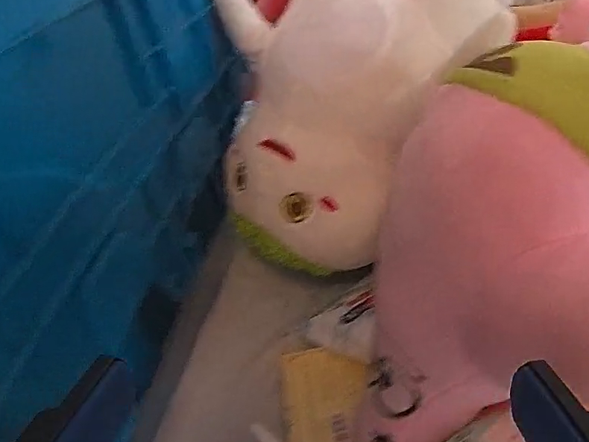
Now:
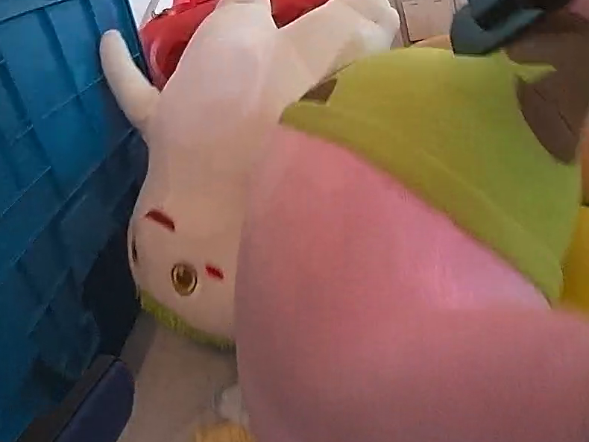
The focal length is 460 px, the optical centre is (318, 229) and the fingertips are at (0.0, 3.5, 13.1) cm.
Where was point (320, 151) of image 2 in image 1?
[513, 116]
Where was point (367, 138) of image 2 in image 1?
[554, 113]
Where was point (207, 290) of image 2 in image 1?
[318, 220]
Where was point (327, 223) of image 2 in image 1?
[517, 177]
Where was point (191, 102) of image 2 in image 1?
[316, 43]
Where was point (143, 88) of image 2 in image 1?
[255, 21]
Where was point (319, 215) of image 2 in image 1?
[510, 169]
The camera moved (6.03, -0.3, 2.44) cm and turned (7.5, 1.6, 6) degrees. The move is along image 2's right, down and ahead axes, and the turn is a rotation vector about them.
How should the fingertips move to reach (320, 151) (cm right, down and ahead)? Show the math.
Same point in image 1: (513, 116)
Lens distortion: too large to triangulate
Depth ≈ 12.2 cm
Right of the camera = (x - centre x) · depth / focal length = (320 - 318) · 12.2 / 460 = 0.1 cm
Down from the camera = (y - centre y) · depth / focal length = (151 - 229) · 12.2 / 460 = -2.1 cm
Offset = (right, down, depth) - fingertips = (0.1, -2.1, 12.2) - (0.0, 3.5, 13.1) = (0.1, -5.6, -0.9) cm
Between the fingers? no
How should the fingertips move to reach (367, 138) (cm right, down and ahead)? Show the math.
Same point in image 1: (554, 113)
Lens distortion: too large to triangulate
Depth ≈ 11.6 cm
Right of the camera = (x - centre x) · depth / focal length = (367 - 318) · 11.6 / 460 = 1.2 cm
Down from the camera = (y - centre y) · depth / focal length = (138 - 229) · 11.6 / 460 = -2.3 cm
Offset = (right, down, depth) - fingertips = (1.2, -2.3, 11.6) - (0.0, 3.5, 13.1) = (1.2, -5.8, -1.5) cm
Between the fingers? no
